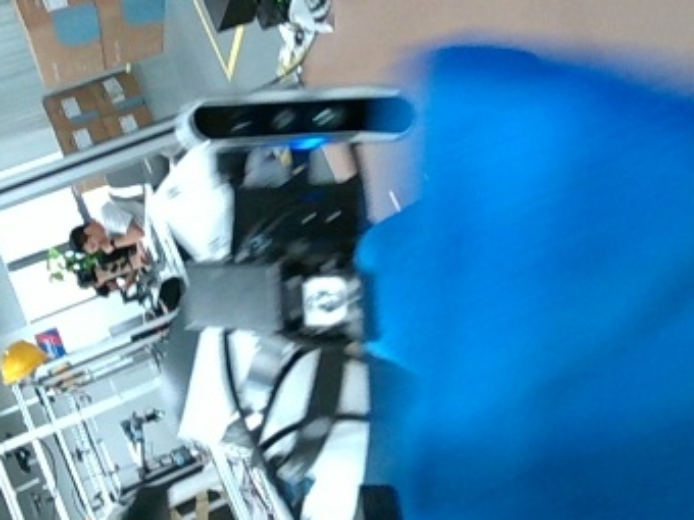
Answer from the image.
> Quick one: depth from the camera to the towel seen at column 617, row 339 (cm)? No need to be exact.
Roughly 21 cm.
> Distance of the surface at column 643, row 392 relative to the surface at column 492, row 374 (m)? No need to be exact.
It's about 0.04 m.
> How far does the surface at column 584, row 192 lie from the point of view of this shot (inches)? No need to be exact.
Maybe 9 in.
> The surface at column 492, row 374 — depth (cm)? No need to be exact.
The surface at column 492, row 374 sits about 21 cm away.
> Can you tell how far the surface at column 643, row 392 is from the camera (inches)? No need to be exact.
It's roughly 8 in from the lens.
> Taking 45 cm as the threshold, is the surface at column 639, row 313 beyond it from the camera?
No
